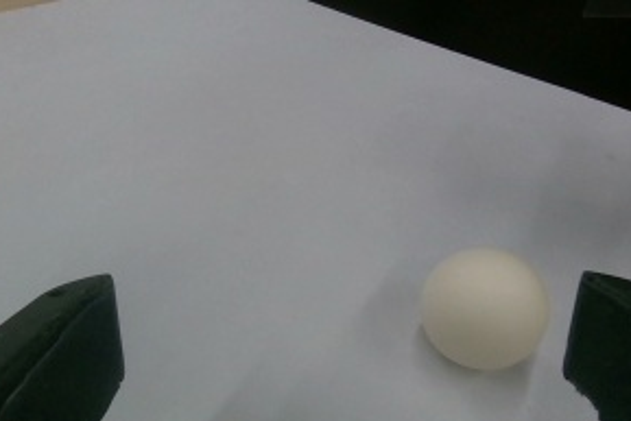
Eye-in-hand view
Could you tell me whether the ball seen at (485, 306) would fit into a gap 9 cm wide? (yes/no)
yes
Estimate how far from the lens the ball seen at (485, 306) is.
That's 14.4 cm.
